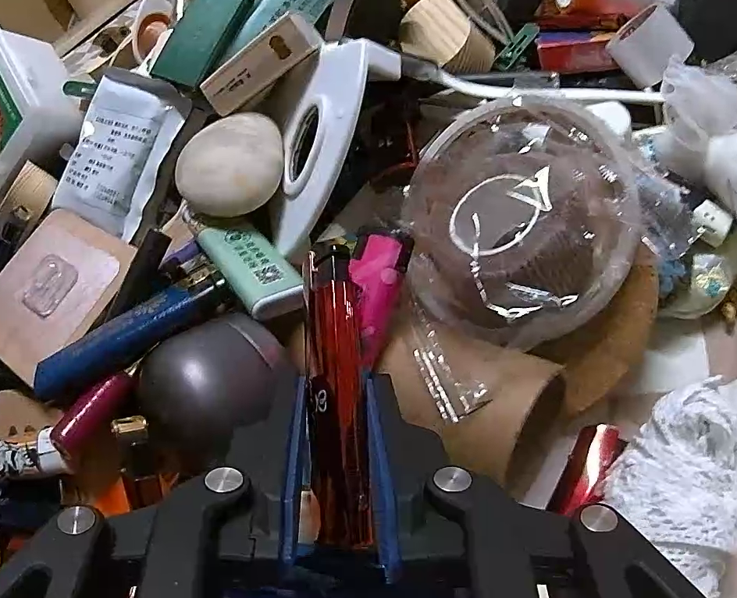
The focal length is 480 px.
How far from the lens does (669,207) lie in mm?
144

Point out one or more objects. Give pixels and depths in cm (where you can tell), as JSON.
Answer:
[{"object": "clear plastic lid", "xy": [518, 228]}, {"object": "grey ball", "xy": [210, 376], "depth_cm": 13.6}, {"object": "pink lighter", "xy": [378, 275], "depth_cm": 13.9}, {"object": "red lighter", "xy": [335, 353], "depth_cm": 11.5}]

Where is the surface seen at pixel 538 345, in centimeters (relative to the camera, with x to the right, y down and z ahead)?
(5.3, 1.5, 14.5)

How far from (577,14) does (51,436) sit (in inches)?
13.88

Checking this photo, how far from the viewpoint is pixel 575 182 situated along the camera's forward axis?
125mm

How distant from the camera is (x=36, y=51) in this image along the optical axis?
0.222m

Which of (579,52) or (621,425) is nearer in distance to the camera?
(621,425)

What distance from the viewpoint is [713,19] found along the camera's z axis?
206 mm

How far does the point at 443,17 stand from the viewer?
24.2cm

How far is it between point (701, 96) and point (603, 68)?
0.379ft

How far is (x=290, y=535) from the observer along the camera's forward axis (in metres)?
0.071

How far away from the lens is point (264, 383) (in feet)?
0.458

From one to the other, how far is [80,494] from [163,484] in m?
0.054

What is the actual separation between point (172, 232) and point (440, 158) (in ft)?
0.392

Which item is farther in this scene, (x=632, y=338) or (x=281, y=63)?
(x=281, y=63)

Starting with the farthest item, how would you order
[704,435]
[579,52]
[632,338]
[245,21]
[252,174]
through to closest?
[579,52]
[245,21]
[252,174]
[632,338]
[704,435]

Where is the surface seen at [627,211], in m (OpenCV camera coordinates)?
(0.078, -0.025, 0.128)

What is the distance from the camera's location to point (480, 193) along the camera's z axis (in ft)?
0.459
